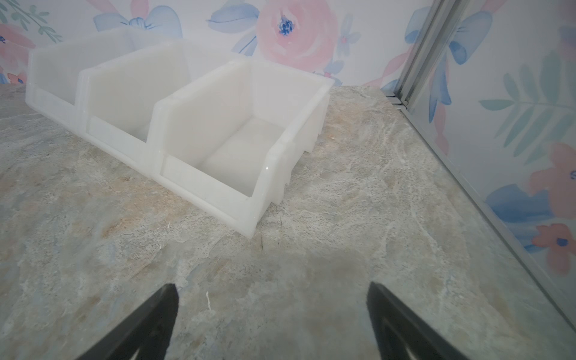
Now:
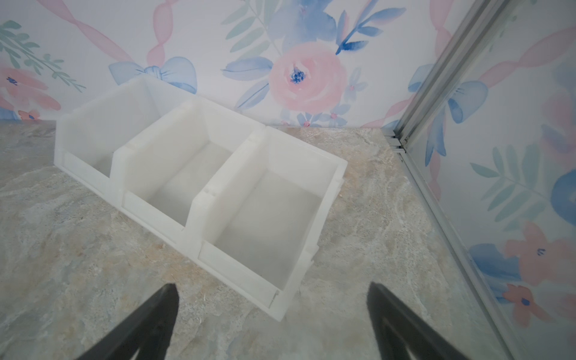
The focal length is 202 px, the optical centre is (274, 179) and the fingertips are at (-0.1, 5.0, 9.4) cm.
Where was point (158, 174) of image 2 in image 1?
[133, 109]
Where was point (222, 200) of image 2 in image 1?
[189, 110]
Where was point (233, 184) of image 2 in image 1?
[205, 101]
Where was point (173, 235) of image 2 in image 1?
[135, 155]
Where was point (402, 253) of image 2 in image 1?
[404, 188]
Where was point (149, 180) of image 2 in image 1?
[123, 114]
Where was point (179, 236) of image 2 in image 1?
[141, 155]
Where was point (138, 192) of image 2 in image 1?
[105, 119]
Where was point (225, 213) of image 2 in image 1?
[198, 138]
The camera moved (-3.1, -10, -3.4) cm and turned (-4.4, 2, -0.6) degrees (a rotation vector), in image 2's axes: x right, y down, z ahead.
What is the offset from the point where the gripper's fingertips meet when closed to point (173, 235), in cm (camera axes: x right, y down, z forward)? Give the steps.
In image 1: (135, 155)
Lens distortion: small
Corrected for the turn = (135, 155) rotated by (4.4, -2, 0.6) degrees = (123, 137)
Shift in y = 137 - 235 = -98 px
Pixels from centre = 137 - 179 = -42 px
Depth = (focal length * move down - pixels from centre * move ahead) / shift = (202 * (-10) - (-42) * (-3.4)) / (-98) = (-2020 - 142.8) / (-98) = -2162.8 / (-98) = 22.1 cm
Right of the camera: about -11.1 cm
Down from the camera: about 5.7 cm
Offset = (right, down, depth) - fingertips = (-11.1, 5.7, 22.1) - (-0.1, 5.0, 9.4) = (-11.0, 0.7, 12.7) cm
Between the fingers? no
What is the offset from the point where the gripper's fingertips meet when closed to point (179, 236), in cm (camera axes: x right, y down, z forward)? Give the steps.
In image 1: (141, 155)
Lens distortion: small
Corrected for the turn = (141, 155) rotated by (4.4, -2, 0.6) degrees = (129, 137)
Shift in y = 137 - 236 = -99 px
Pixels from centre = 137 - 179 = -42 px
Depth = (focal length * move down - pixels from centre * move ahead) / shift = (202 * (-10) - (-42) * (-3.4)) / (-99) = (-2020 - 142.8) / (-99) = -2162.8 / (-99) = 21.8 cm
Right of the camera: about -10.2 cm
Down from the camera: about 5.8 cm
Offset = (right, down, depth) - fingertips = (-10.2, 5.8, 21.8) - (-0.1, 5.0, 9.4) = (-10.1, 0.8, 12.4) cm
Between the fingers? no
